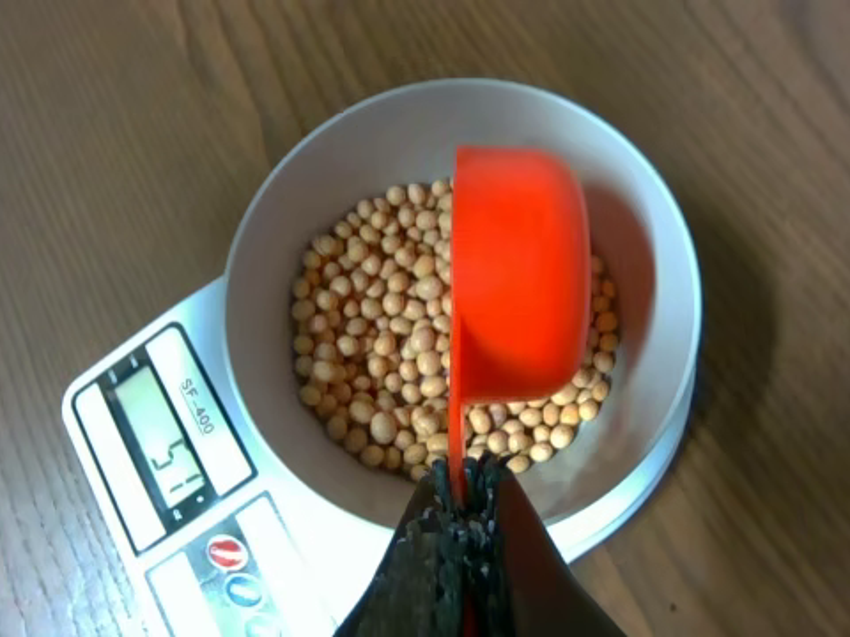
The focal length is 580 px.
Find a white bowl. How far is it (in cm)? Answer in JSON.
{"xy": [383, 144], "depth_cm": 16.8}
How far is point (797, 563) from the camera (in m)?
0.196
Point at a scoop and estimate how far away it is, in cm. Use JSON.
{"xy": [521, 232], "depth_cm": 12.4}
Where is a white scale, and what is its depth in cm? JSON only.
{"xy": [250, 560], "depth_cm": 19.6}
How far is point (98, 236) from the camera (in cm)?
25.4
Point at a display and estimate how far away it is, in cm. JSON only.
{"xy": [176, 469], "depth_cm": 20.7}
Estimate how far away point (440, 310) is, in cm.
18.0
